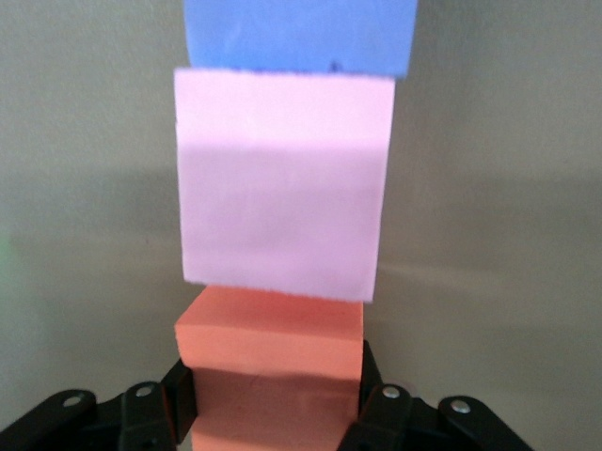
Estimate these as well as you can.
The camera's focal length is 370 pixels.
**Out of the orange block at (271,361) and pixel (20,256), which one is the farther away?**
pixel (20,256)

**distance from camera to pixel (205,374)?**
128 mm

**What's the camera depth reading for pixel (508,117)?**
138 mm

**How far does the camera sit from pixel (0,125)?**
176 mm

